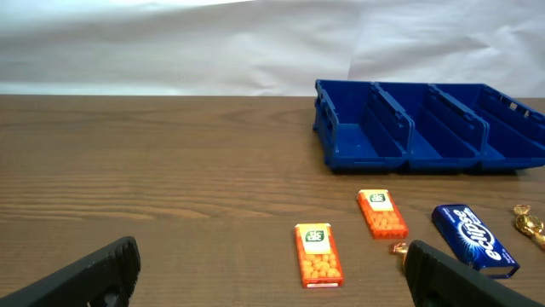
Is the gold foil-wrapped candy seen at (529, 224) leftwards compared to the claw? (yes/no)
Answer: no
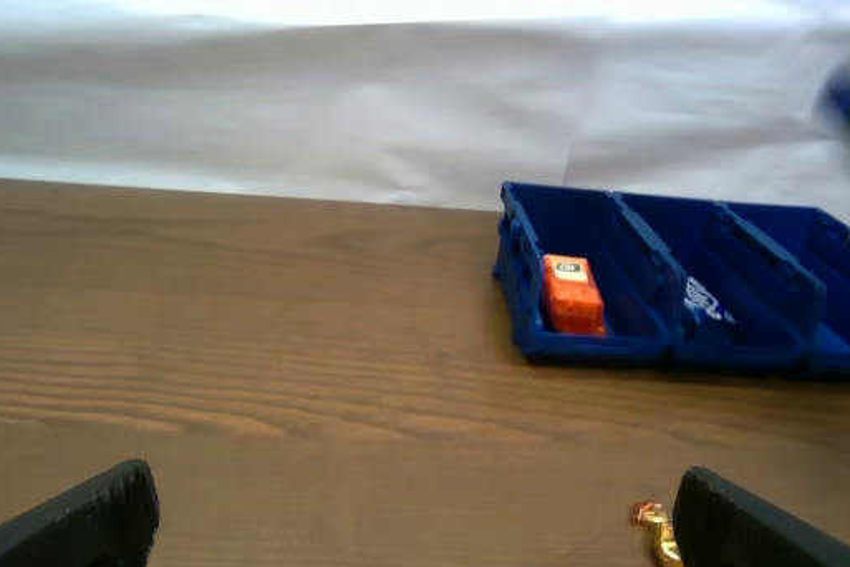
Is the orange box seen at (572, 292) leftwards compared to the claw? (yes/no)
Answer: no
